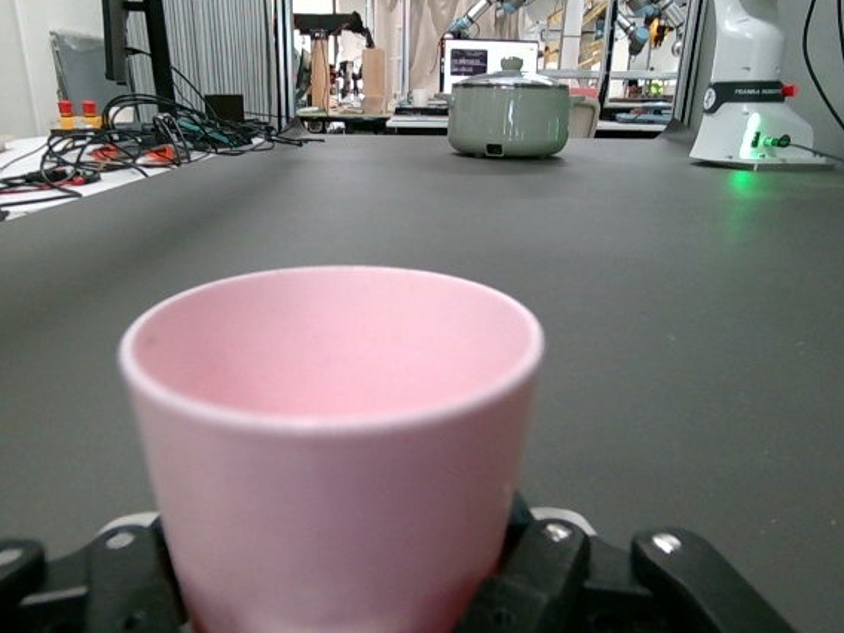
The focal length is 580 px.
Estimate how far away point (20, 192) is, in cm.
76.6
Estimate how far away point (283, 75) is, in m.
1.729
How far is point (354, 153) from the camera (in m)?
1.217
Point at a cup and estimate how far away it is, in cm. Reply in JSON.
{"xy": [338, 480], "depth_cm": 8.1}
